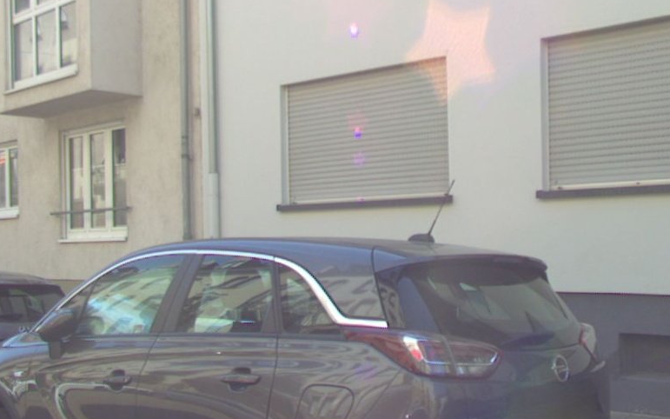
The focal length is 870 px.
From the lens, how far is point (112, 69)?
38.0ft

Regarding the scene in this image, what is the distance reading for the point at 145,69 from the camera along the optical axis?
11.9 meters

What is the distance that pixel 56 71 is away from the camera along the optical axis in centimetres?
1210

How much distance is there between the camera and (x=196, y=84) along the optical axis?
11070mm

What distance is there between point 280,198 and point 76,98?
3563 mm

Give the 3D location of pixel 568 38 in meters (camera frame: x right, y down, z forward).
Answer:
(2.12, -1.50, 7.84)

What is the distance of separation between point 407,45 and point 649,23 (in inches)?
95.9

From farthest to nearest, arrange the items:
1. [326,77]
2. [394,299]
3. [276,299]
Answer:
[326,77] → [276,299] → [394,299]

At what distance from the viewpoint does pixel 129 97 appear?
11786mm

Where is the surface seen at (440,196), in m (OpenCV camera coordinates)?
(1.07, -0.13, 8.70)

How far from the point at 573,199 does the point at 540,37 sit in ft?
4.82

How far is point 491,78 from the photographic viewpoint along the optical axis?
820 centimetres

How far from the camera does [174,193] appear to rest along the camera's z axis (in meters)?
11.4

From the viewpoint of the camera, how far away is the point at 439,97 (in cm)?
874

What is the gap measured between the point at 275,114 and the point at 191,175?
63.5 inches

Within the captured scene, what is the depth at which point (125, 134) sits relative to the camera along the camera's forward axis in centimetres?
1215

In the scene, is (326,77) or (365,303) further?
(326,77)

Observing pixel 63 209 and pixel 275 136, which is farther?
pixel 63 209

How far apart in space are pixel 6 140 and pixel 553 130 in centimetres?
1013

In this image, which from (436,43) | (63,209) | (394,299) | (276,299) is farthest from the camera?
(63,209)

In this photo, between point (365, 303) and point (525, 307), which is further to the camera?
point (525, 307)

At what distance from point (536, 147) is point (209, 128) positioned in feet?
14.7

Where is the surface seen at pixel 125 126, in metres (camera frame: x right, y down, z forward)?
(-2.90, -1.12, 12.18)
